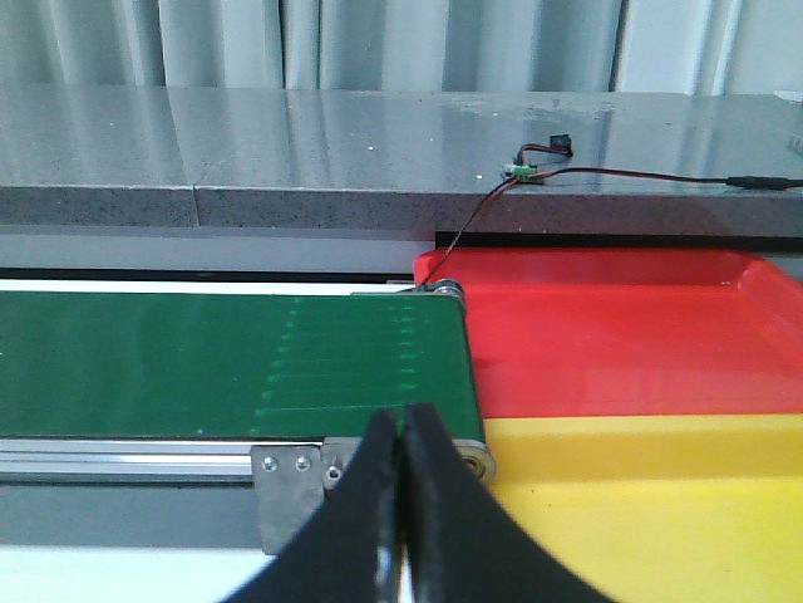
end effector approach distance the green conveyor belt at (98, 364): 212 millimetres
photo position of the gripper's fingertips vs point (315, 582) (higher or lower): higher
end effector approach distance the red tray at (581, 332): 373 millimetres
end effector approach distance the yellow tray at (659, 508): 181 millimetres
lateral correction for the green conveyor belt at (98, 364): left
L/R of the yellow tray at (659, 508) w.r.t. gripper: right
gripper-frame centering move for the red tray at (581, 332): 147 millimetres right, 145 millimetres down
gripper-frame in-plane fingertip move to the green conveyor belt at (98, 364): 172 millimetres left, 92 millimetres down
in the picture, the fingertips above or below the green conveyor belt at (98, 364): below
